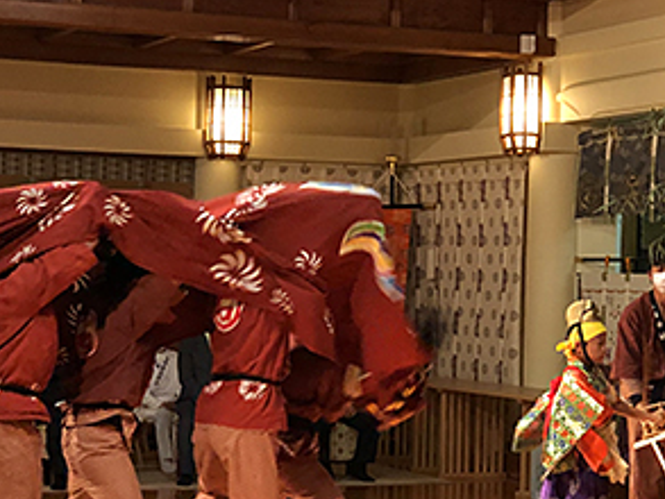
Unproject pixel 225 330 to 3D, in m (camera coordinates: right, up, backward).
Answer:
(-0.46, -0.35, -7.49)

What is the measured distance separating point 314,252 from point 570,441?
1473mm

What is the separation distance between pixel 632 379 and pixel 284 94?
580 cm

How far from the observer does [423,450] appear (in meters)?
13.7

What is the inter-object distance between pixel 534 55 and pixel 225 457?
6092mm

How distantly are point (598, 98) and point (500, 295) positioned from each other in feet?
6.78

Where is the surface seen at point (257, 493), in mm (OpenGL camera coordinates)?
(-320, -1039, -7415)

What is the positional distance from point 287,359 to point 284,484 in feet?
2.31

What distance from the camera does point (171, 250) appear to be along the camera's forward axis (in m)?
7.41

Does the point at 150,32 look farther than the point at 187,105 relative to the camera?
No

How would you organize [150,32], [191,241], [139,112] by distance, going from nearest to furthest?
1. [191,241]
2. [150,32]
3. [139,112]

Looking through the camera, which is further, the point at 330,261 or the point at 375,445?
the point at 375,445

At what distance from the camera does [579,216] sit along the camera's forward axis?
508 inches

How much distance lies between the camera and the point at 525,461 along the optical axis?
1223 cm

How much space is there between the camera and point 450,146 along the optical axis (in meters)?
14.3

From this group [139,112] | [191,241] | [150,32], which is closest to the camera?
[191,241]

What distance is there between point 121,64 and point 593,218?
160 inches

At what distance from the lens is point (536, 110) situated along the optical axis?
1292 cm

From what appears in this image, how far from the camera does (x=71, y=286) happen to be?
301 inches

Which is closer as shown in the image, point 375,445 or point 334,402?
point 334,402

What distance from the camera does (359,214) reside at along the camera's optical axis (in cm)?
777

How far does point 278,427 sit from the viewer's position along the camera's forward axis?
7453 mm

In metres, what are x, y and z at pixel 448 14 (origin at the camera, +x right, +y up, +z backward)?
(0.83, 1.67, -12.51)
